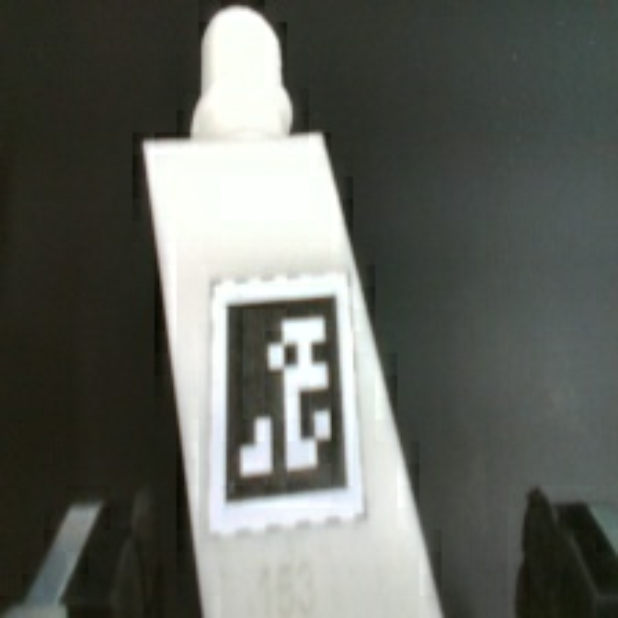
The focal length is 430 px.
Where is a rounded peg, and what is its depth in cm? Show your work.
Location: (244, 70)
Endpoints: (202, 73), (280, 73)
Size in the image = 280 - 202 = 78 px
Real size ~ 1.9 cm
Depth = focal length * real size / size in the image = 430 * 1.9 / 78 = 10.5 cm
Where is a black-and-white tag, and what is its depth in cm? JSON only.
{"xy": [291, 401], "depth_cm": 7.5}
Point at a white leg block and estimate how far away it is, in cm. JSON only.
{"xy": [291, 304], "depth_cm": 8.0}
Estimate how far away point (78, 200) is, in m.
0.124
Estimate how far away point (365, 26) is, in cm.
14.6
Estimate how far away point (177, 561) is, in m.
0.101
